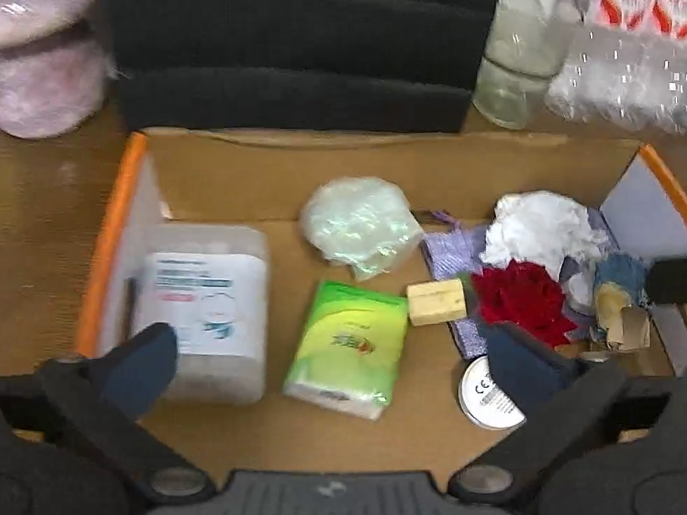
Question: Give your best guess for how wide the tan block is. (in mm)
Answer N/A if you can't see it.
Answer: 32 millimetres

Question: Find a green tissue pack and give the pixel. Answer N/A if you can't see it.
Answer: (347, 347)

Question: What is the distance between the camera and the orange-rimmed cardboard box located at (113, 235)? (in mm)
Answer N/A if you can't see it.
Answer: Looks like 221 millimetres.

